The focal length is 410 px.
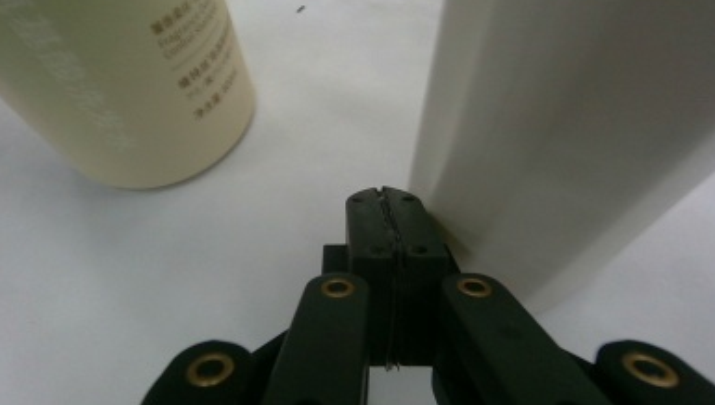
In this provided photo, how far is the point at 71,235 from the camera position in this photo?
0.141m

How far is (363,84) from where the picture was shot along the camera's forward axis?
0.175 m

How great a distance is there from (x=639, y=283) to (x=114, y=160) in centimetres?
17.3

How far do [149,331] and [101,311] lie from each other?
0.019m

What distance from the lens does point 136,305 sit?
12.8cm

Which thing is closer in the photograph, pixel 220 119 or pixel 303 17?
pixel 220 119

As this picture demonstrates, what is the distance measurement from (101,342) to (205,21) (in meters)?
0.103

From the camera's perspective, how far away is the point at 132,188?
5.80 inches

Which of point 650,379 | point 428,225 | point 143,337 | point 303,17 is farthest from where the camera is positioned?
point 303,17

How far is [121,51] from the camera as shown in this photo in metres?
0.101

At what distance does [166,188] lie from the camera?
0.493ft

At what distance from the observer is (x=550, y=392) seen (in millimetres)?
50

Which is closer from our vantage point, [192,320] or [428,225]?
[428,225]

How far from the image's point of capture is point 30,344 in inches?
4.82

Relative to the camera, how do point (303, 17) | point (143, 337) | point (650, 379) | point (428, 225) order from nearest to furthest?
1. point (650, 379)
2. point (428, 225)
3. point (143, 337)
4. point (303, 17)

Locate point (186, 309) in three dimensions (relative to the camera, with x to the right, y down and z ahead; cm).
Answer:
(-5.5, 3.4, 12.7)

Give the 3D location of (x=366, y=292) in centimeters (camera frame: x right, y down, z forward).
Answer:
(0.2, 1.5, 6.9)

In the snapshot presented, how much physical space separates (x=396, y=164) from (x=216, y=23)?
7.8cm

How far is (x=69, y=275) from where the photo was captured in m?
0.133

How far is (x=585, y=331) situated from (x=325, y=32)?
6.42 inches

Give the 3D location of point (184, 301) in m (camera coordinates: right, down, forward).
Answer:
(-0.056, 0.032, 0.128)

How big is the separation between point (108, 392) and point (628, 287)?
0.160 meters

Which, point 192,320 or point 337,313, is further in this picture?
point 192,320
